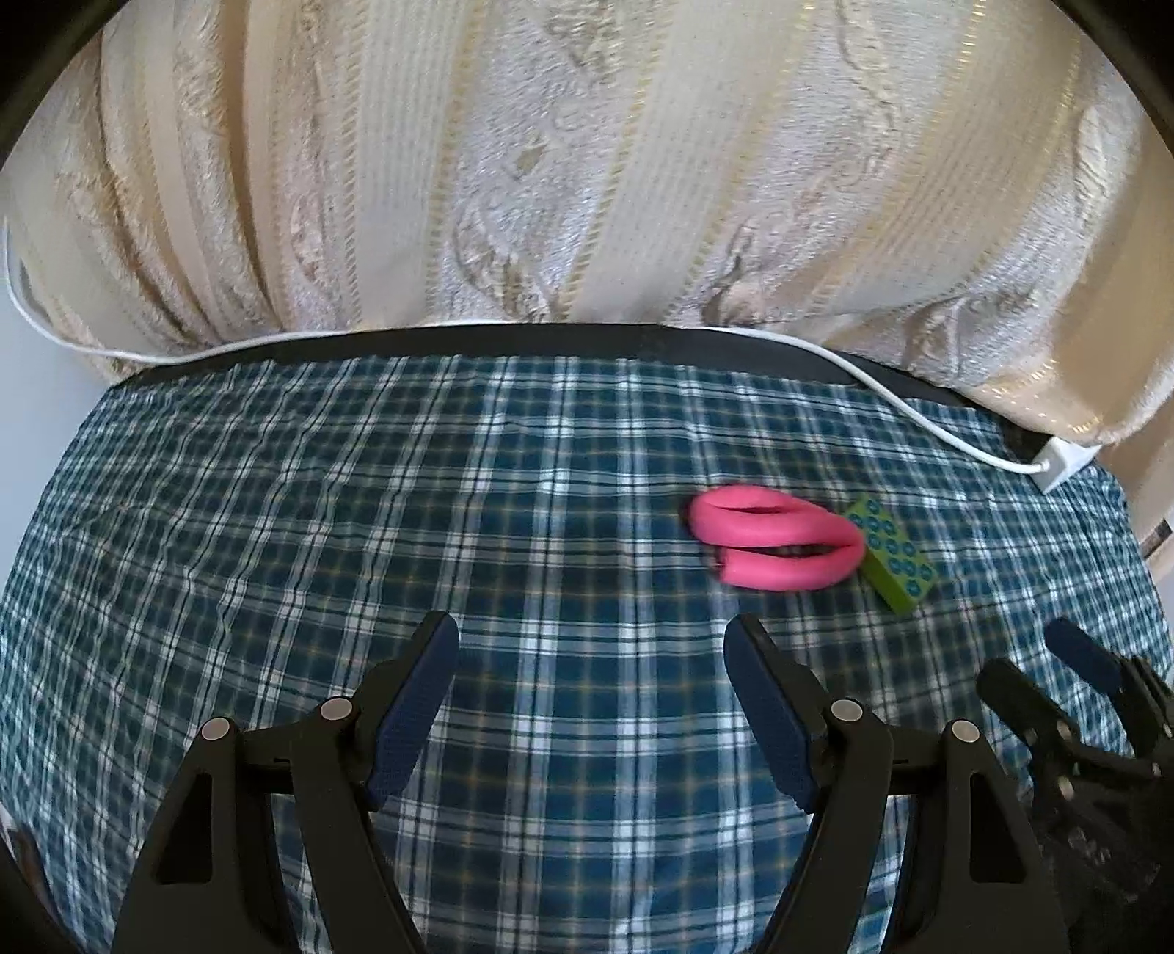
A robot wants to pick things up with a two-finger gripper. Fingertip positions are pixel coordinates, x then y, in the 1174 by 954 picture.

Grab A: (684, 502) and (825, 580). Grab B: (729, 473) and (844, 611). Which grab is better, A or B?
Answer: B

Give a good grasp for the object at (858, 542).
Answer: [[764, 483], [782, 613]]

